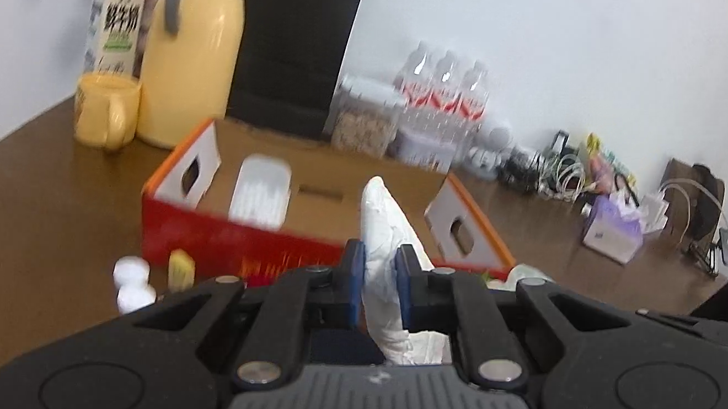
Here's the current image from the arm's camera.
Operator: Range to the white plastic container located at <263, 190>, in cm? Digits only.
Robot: 32.2
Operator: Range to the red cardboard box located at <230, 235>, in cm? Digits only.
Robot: 29.7
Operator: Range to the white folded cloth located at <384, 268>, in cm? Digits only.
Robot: 14.8
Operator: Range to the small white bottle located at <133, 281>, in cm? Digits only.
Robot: 26.6
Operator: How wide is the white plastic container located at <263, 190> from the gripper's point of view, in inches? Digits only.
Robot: 1.8
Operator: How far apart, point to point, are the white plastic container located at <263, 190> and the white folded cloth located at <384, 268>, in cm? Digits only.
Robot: 19.9
